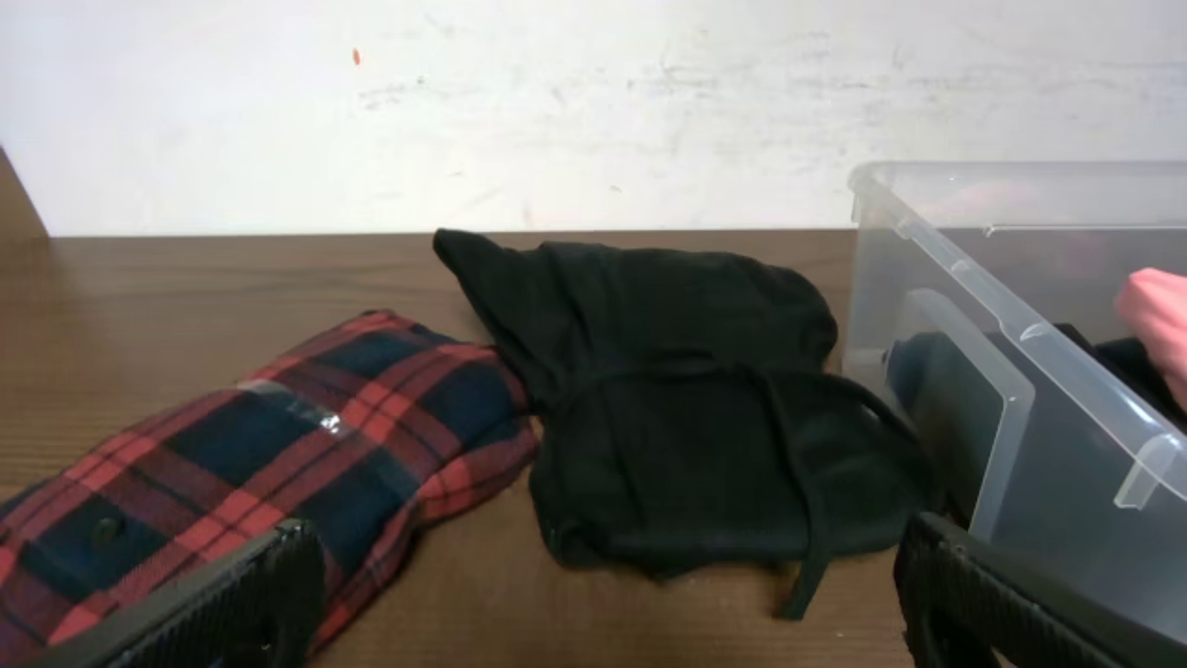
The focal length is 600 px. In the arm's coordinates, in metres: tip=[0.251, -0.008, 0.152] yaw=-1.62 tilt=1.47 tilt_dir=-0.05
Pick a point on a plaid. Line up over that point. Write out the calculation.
Plaid: at (280, 466)
Going straight down, the gripper lands: below the image
Error right in the image: about -0.137 m
Error up in the image: about 0.127 m
Image right, in the arm's axes = (cos(yaw), sin(yaw)) = (cos(-1.62), sin(-1.62)) = (-0.049, -0.999)
Image up, in the arm's axes = (-sin(yaw), cos(yaw)) = (0.999, -0.049)
Move = error right * image right + error up * image up = -0.137 * (-0.049, -0.999) + 0.127 * (0.999, -0.049) = (0.134, 0.131) m
Goal = tip + move = (0.251, -0.008) + (0.134, 0.131) = (0.385, 0.123) m
Distance to move = sqrt(0.134^2 + 0.131^2) = 0.187 m
Lined up before the move (within 0.02 m)? 0.187 >= 0.02, so no
